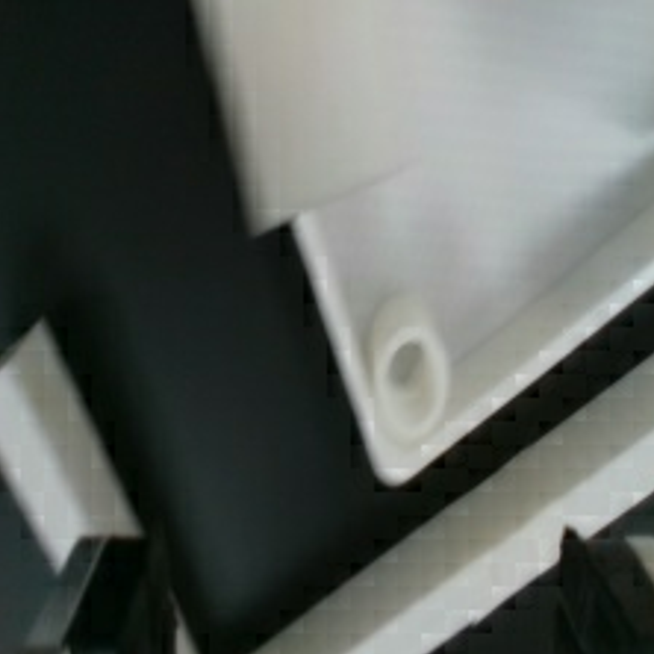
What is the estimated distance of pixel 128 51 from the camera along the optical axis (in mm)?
203

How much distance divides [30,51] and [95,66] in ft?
0.092

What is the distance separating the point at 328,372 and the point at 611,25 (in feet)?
0.528

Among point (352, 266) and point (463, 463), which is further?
point (463, 463)

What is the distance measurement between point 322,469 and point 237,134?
4.34 inches

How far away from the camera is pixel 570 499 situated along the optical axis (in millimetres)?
232

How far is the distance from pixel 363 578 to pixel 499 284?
11.6 centimetres

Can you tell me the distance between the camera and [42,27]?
200 millimetres

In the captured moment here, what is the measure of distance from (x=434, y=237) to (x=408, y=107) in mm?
38

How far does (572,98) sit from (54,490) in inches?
10.23

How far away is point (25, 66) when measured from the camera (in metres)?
0.204

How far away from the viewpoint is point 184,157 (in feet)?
0.712

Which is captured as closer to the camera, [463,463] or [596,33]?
[596,33]

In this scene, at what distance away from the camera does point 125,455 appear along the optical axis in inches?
9.49

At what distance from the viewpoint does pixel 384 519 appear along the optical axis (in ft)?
0.854

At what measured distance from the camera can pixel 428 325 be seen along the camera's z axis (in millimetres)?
222

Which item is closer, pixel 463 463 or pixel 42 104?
pixel 42 104

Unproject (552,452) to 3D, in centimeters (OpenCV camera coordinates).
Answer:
(11.8, 3.7, 24.4)

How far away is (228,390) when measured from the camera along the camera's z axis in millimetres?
243

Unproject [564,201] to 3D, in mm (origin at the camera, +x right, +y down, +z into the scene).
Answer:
(116, -34, 227)

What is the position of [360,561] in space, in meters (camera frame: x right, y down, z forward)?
(0.019, 0.075, 0.264)
